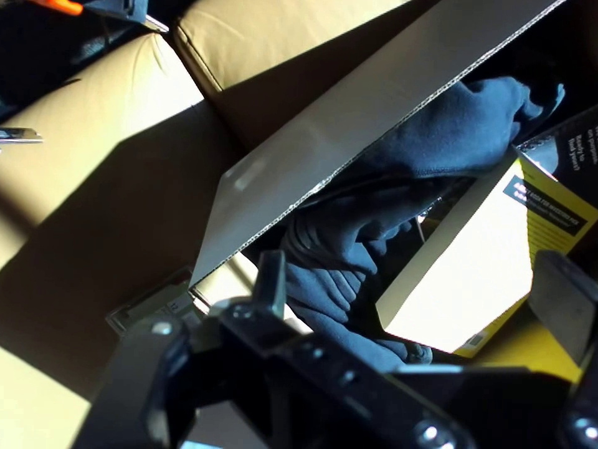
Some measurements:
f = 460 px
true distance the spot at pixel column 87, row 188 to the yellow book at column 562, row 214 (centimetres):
54.2
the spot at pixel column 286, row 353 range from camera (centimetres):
9.2
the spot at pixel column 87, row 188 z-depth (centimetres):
58.3
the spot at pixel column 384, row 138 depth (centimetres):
33.7
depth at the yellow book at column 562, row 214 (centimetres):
43.4
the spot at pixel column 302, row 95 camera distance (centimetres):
57.7
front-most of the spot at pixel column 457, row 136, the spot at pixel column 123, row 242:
spot at pixel column 457, row 136
